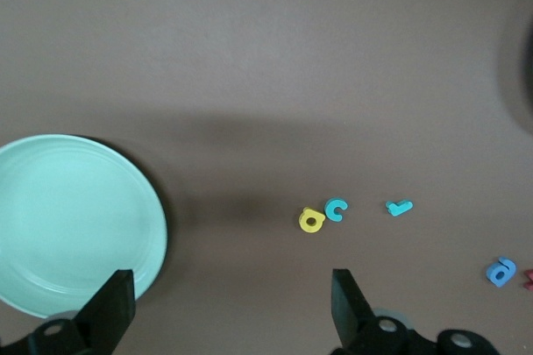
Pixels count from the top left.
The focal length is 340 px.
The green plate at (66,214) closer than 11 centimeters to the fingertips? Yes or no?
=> No.
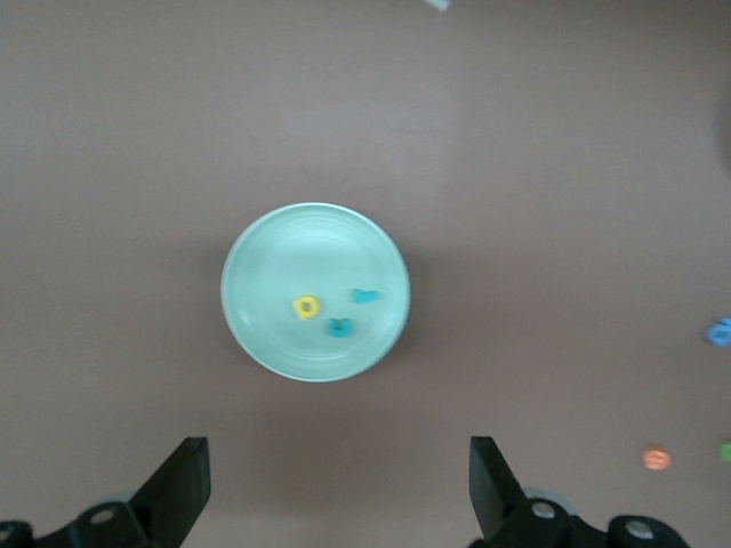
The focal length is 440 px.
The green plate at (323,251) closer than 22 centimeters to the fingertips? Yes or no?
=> No.
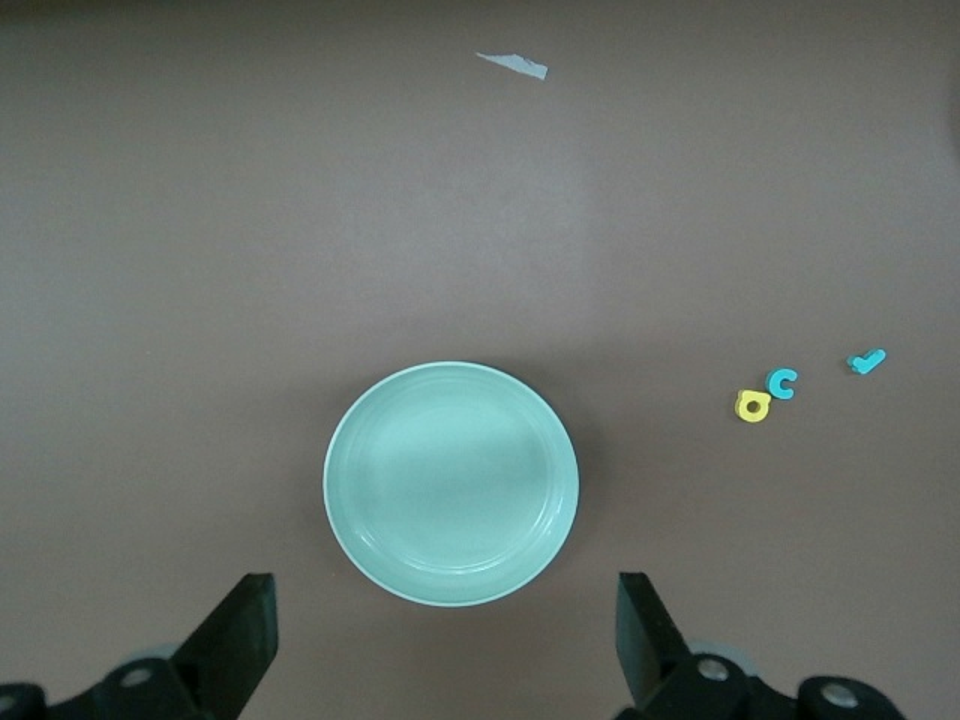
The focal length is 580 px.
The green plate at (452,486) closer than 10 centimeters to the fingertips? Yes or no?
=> No.
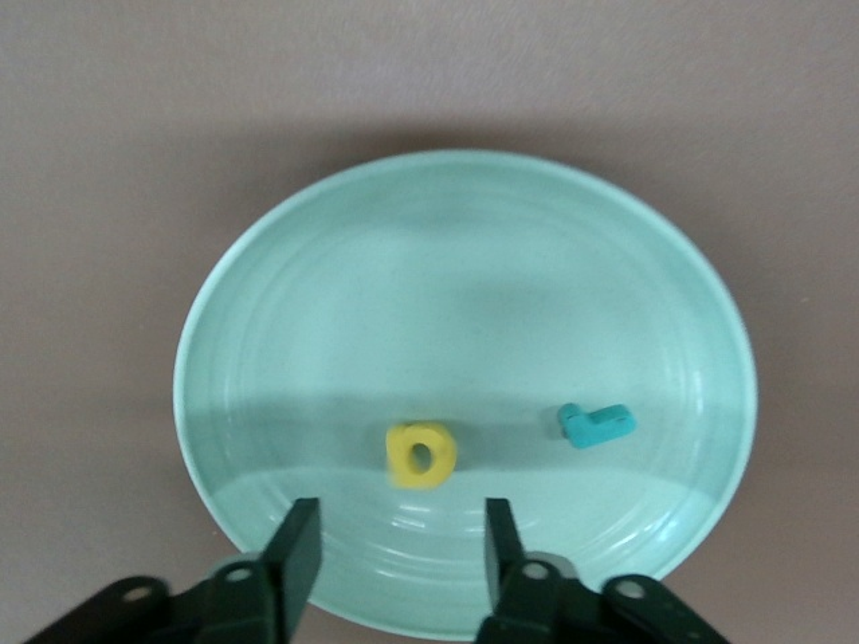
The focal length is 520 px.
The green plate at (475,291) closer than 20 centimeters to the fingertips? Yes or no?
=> Yes.
